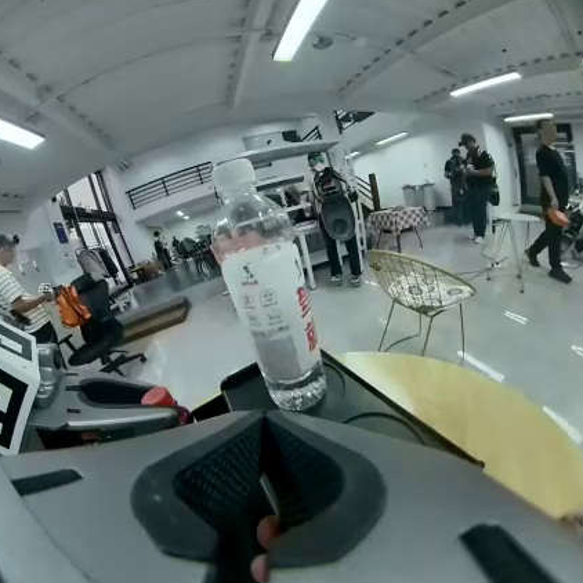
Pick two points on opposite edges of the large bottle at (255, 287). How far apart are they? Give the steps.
Real size ≈ 5.7 cm
Opposite edges: (230, 294), (302, 276)
Size in pixels = sqrt((302 - 230)^2 + (294 - 276)^2) = 74 px
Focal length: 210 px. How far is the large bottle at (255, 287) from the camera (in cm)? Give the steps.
Depth = focal length * real size / size in pixels = 210 * 5.7 / 74 = 16.2 cm
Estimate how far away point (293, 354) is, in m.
0.176
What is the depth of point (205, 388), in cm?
153.9
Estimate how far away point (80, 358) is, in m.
1.592
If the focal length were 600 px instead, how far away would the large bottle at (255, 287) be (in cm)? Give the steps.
Depth = focal length * real size / size in pixels = 600 * 5.7 / 74 = 46.2 cm
